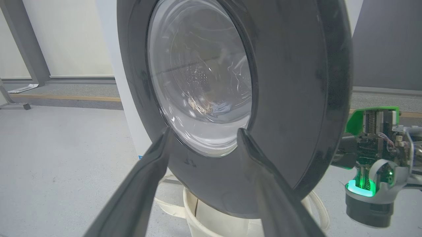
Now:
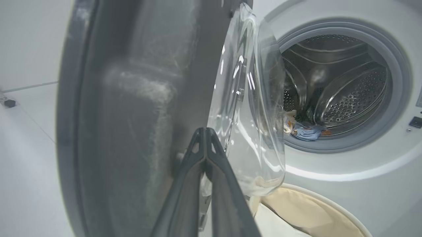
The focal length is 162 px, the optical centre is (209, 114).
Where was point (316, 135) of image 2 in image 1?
[228, 106]
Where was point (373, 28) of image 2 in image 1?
out of view
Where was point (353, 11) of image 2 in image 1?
out of view
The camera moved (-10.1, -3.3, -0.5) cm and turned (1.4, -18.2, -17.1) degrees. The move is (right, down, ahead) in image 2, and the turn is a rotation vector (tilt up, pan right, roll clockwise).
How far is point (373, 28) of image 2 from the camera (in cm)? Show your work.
Same point in image 1: out of view, so can't triangulate
Depth by eye ≈ 30.5 cm
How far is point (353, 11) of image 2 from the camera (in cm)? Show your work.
Same point in image 1: out of view, so can't triangulate
Depth by eye ≈ 31.2 cm
